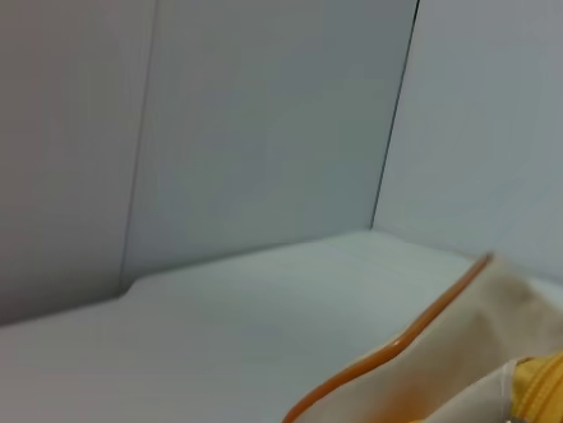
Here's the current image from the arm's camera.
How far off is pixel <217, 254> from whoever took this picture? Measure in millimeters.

674 millimeters, roughly.

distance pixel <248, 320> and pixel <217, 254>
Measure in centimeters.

That's roughly 14.1 centimeters.

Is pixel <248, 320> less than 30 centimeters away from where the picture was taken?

nope

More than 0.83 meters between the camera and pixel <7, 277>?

nope

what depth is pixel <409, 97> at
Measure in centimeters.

I'd estimate 88.7 centimeters.

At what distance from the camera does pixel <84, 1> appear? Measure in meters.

Pixel <84, 1> sits about 0.492 meters away.

